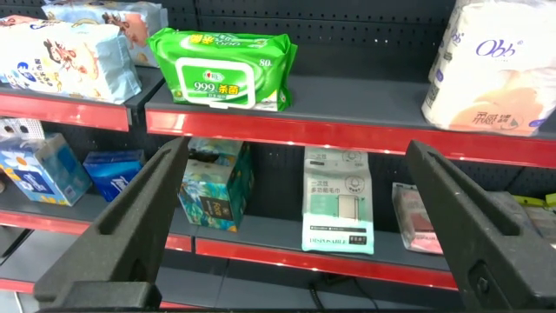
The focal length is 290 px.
Please tell me the depth of pixel (209, 43) as seen from the camera.
15.5in

Please tell me the depth of pixel (103, 103) as seen from the camera.
17.7in

Please tell me the depth of pixel (484, 87) as seen from the camera.
14.4in

Please tell me the depth of pixel (272, 120) as seen from the camera.
17.1in

